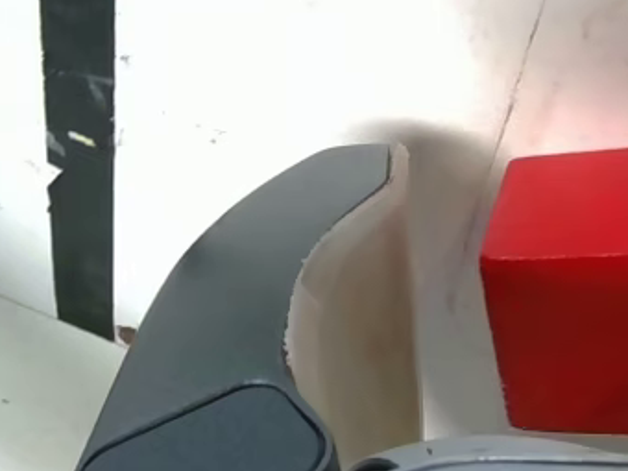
(1) For this image, is the camera closer to the spot at pixel (386, 76) or not, when compared with the red cube at (610, 287)? Return JSON.
Solution: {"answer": false}
(2) please estimate depth for the spot at pixel (571, 13)
In inches, please. Return JSON.
Solution: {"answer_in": 5.1}
(3) What's the camera depth reading for the spot at pixel (505, 241) (inches)? Return JSON.
Solution: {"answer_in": 4.8}
(4) Distance of the spot at pixel (187, 174) from the lens (inches)? Return JSON.
Solution: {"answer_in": 7.3}
(5) Less than 10 inches between the lens and the spot at pixel (460, 58)? Return JSON.
Solution: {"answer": true}
